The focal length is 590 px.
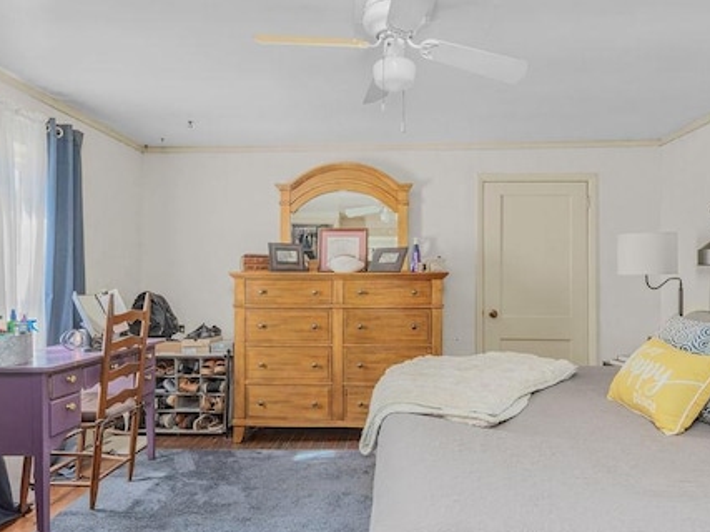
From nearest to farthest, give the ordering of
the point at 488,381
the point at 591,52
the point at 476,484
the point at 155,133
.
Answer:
the point at 476,484 < the point at 488,381 < the point at 591,52 < the point at 155,133

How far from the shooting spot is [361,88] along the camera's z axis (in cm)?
350

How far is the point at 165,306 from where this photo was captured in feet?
16.0

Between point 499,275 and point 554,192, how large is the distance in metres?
0.81

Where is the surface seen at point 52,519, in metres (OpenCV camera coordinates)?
(-1.48, 1.24, 2.93)

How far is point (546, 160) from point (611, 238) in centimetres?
82

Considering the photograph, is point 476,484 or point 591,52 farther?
point 591,52

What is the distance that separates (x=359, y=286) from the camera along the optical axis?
432cm

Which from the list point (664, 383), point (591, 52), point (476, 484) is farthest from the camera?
point (591, 52)

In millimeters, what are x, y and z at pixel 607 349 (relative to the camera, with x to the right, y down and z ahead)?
(2054, 682, 4735)

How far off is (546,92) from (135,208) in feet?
11.0

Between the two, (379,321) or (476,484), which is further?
(379,321)

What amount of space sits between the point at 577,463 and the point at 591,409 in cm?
68

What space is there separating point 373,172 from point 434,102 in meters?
1.12

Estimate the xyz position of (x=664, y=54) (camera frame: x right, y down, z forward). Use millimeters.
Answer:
(1547, -1059, 2925)

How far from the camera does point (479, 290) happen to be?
4795 millimetres

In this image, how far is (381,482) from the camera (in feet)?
5.18

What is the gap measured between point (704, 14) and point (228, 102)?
8.62 ft

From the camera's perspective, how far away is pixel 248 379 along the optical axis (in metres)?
4.33

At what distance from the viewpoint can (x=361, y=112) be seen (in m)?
3.94

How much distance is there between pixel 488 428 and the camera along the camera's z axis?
195cm

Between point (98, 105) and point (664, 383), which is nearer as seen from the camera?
point (664, 383)

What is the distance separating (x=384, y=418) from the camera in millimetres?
2172
